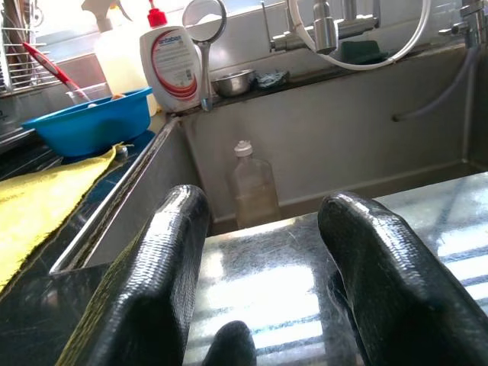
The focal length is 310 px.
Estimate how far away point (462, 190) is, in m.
0.132
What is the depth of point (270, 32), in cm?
54.7
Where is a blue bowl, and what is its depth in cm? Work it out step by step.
Pixel: (88, 121)
Edges: (45, 142), (147, 108)
Size in the image = sqrt((147 - 45)**2 + (142 - 108)**2) = 108 px
Actual size ~ 13.6 cm
Depth = focal length * actual size / size in the image = 310 * 13.6 / 108 = 39.0 cm
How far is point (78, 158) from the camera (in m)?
0.399
